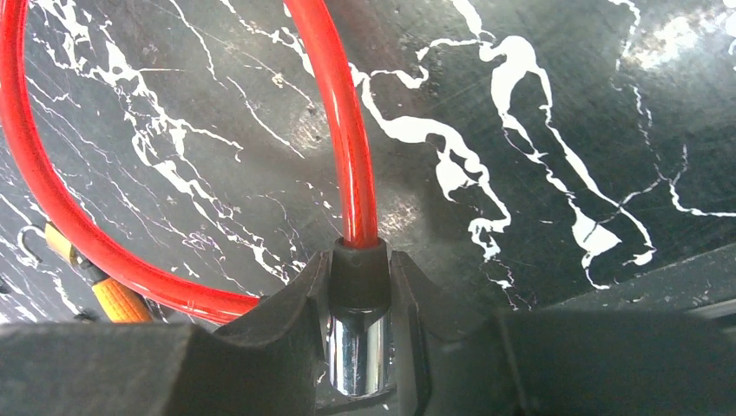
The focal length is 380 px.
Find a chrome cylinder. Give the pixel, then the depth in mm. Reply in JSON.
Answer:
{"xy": [358, 347], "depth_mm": 140}

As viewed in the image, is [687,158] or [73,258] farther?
[73,258]

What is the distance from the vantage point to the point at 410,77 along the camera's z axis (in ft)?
0.489

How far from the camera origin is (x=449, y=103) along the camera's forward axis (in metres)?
0.148

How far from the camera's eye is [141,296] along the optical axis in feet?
1.142

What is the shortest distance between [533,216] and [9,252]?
1.822 feet

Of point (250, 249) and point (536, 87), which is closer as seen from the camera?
point (536, 87)

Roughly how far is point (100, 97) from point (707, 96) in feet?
0.974

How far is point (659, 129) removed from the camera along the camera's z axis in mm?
125

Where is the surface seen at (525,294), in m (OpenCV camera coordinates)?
(0.074, 0.039, 0.178)

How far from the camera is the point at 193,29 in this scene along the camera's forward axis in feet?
0.586

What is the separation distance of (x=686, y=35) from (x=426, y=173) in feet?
0.314

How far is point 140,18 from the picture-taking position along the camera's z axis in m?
0.188

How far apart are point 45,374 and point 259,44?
166 mm

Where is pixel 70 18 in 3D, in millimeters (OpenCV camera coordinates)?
(-166, -108, 207)

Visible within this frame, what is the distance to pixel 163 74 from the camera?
0.657ft

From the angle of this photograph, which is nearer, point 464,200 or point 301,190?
point 464,200

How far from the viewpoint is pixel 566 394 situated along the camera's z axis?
30 mm
